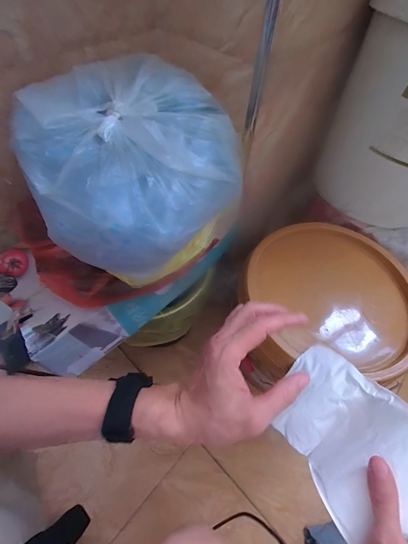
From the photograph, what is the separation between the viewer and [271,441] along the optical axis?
0.599 meters

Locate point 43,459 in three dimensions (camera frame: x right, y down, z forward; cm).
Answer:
(-33.5, 39.1, 55.5)

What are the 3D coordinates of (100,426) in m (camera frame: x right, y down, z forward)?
(-0.091, 0.135, 0.232)

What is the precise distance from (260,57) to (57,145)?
0.263 metres

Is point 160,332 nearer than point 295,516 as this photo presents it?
Yes

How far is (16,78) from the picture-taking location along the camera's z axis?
286mm

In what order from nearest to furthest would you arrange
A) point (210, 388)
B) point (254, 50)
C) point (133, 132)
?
point (210, 388), point (133, 132), point (254, 50)

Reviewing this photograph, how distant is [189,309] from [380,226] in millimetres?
396

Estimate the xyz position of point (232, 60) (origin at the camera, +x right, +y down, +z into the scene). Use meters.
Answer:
(0.037, -0.275, 0.328)

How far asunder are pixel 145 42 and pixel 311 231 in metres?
0.402

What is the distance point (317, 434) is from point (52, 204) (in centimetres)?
38.2

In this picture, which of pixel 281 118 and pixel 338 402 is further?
pixel 281 118

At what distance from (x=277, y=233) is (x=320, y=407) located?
0.276 m

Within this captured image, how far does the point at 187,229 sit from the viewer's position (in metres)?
0.266

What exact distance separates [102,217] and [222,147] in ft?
0.473

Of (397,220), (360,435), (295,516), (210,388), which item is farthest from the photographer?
(295,516)

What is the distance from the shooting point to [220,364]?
0.707 ft

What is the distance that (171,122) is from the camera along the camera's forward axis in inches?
10.32

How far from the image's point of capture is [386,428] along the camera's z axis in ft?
0.868

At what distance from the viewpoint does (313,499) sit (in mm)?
552

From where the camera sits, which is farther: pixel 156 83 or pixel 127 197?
pixel 156 83

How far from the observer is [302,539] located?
0.510m

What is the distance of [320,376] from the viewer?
0.330 meters
